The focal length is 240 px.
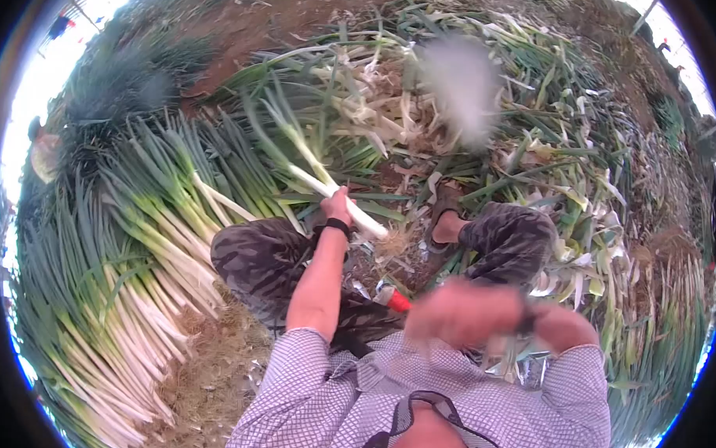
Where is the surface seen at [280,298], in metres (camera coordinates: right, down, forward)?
(-0.145, 0.139, 0.421)

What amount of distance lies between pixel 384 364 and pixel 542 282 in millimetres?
464

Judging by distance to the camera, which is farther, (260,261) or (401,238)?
(401,238)

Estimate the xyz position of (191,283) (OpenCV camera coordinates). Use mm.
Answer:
(-509, 185, 594)

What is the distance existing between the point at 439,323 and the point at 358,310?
0.257m

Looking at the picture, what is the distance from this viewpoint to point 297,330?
31.5cm

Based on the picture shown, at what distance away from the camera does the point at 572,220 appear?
50.4 cm

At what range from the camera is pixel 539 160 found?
64.7cm

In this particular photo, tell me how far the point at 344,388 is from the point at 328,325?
120 millimetres

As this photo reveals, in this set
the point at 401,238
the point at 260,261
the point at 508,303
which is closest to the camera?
the point at 508,303

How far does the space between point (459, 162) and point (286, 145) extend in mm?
648

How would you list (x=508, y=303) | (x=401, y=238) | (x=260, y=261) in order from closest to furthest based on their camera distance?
(x=508, y=303), (x=260, y=261), (x=401, y=238)

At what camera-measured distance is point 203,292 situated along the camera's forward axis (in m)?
0.598

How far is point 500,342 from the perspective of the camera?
26.2 cm

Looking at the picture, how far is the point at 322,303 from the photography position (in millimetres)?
376

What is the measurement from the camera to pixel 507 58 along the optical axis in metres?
0.830

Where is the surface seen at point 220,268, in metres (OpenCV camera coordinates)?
(-0.257, 0.084, 0.395)

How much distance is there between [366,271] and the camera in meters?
0.843

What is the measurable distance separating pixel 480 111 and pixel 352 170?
0.577m

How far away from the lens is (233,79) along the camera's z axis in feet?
3.072

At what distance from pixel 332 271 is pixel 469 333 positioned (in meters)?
0.265
